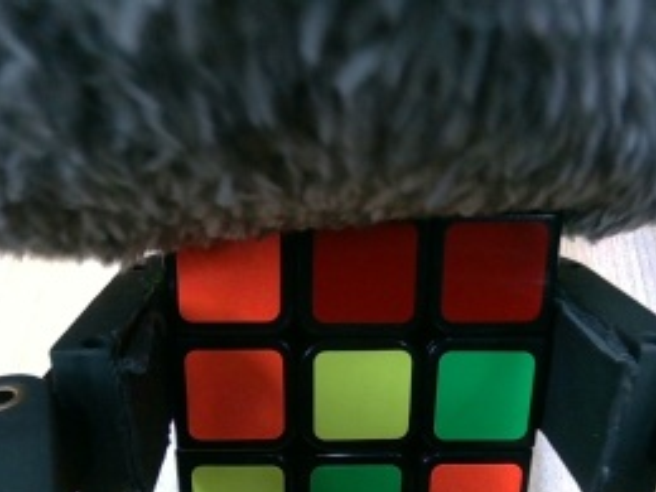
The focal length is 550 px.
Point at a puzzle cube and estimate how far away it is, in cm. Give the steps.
Position in the image: (362, 384)
Edges: (172, 380), (543, 380)
Size in the image = 543 - 172 = 371 px
True size: about 6.0 cm
Distance from the camera = focal length * true size / size in the image = 550 * 6.0 / 371 = 8.9 cm
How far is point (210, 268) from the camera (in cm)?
8.3
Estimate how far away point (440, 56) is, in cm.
6.3
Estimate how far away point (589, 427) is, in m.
0.079
